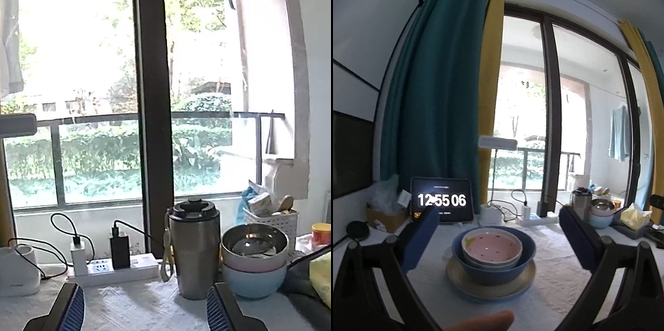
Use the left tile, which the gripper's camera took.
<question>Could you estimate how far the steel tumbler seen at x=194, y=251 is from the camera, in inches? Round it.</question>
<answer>20</answer>
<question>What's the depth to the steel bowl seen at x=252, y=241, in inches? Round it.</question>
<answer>21</answer>
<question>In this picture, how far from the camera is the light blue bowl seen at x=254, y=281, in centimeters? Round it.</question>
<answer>48</answer>
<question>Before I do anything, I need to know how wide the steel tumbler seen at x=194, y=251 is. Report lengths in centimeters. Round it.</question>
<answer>10</answer>
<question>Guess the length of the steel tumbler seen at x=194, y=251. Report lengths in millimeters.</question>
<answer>182</answer>
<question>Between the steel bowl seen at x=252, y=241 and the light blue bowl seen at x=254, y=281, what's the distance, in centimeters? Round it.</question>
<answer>9</answer>
